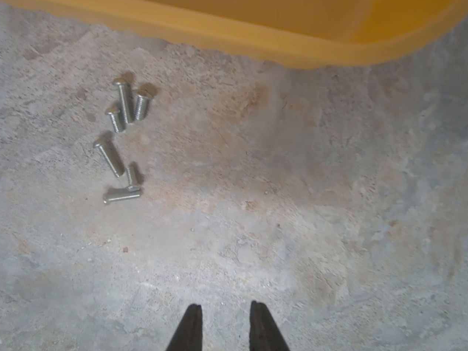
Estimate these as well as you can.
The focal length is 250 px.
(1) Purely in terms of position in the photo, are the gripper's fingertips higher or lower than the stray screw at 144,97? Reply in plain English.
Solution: The gripper's fingertips are lower in the photo.
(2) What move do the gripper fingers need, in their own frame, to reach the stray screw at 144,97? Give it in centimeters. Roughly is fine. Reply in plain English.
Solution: Travel 5 cm to the left, 6 cm up and 8 cm forward.
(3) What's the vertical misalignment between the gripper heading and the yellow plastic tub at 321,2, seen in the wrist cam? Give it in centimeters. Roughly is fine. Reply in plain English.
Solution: A correction of 11 cm up.
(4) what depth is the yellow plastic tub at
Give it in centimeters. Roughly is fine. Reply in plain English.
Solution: That's 14 cm.
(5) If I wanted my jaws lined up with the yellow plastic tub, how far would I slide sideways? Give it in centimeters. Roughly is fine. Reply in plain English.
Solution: Just about 5 cm to the right.
